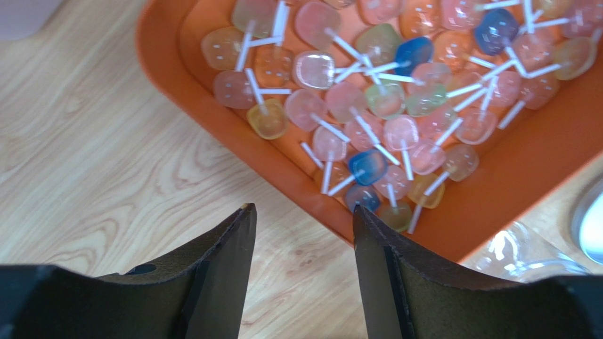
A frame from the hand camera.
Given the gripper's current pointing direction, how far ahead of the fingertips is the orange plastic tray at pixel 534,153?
3.4 cm
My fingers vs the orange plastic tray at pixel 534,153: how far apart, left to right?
12.6 cm to the right
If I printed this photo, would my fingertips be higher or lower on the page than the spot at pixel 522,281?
higher
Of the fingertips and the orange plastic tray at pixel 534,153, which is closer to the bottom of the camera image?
the fingertips
